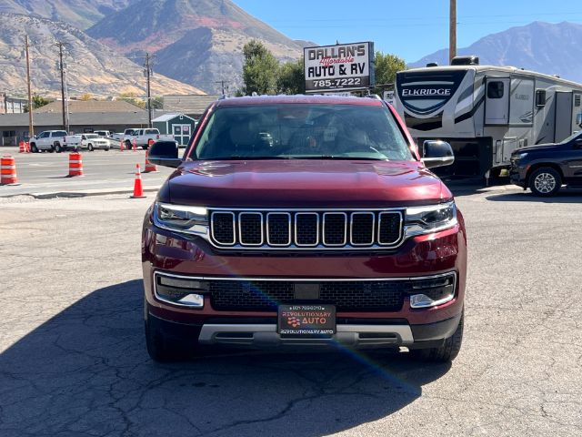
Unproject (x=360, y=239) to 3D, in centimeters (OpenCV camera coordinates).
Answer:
(40, 12, 399)

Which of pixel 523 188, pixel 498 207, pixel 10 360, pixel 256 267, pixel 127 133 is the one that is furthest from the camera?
pixel 127 133

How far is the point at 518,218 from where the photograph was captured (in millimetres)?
12281

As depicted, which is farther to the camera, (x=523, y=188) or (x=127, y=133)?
(x=127, y=133)

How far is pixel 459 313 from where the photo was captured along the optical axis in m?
4.36

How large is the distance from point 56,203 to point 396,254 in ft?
42.1

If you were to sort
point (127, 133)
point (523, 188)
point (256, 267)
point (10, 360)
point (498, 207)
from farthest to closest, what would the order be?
point (127, 133) > point (523, 188) > point (498, 207) > point (10, 360) > point (256, 267)

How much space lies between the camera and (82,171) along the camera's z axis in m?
25.8

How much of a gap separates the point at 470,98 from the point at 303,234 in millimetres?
15592

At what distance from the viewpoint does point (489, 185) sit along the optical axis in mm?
20219

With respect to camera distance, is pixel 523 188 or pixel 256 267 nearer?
pixel 256 267

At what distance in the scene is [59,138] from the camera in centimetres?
5534

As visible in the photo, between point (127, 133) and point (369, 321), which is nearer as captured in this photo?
point (369, 321)

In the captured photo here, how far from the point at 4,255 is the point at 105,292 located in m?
2.80

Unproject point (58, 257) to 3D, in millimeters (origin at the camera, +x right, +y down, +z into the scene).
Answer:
(-2978, 495, 8891)

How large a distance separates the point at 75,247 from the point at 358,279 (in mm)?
6607

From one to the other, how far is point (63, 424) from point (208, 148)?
2381mm

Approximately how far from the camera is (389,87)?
70375 mm

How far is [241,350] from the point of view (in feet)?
15.7

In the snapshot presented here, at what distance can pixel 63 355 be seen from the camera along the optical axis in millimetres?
5051

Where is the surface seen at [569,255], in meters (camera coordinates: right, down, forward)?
(3.52, 0.46, 8.76)

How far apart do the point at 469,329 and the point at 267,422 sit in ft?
7.98

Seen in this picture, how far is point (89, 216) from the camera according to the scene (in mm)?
12898
